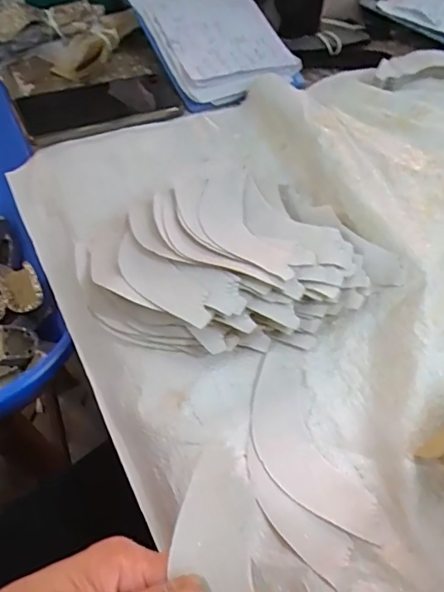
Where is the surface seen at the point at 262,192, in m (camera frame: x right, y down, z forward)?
(0.033, -0.084, 0.389)

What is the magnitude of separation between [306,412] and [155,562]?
0.496 ft

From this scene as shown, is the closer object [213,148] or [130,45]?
[213,148]

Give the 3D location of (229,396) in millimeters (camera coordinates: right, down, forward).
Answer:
(5, 67, 317)

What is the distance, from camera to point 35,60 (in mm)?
572

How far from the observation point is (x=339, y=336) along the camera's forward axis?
1.150 feet

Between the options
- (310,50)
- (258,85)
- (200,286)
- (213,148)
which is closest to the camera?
(200,286)

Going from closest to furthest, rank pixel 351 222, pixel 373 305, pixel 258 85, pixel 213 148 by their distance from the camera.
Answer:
pixel 373 305 → pixel 351 222 → pixel 213 148 → pixel 258 85

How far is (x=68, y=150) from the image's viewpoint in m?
0.48

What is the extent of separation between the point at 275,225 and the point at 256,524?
21.3cm

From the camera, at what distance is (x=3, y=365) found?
1.679ft

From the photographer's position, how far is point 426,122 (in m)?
0.49

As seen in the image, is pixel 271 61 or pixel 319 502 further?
pixel 271 61

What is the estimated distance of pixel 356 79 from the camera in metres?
0.56

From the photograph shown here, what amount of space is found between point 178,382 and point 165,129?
297 millimetres

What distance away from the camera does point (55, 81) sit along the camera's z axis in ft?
1.82

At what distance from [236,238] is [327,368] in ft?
0.39

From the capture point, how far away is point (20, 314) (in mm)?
555

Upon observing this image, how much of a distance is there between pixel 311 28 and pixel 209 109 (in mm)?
242

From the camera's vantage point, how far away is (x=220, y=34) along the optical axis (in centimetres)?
60.5

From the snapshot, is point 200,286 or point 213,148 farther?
point 213,148

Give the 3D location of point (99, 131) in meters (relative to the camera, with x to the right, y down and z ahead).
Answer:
(-0.124, -0.168, 0.500)

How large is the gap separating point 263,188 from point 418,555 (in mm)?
278
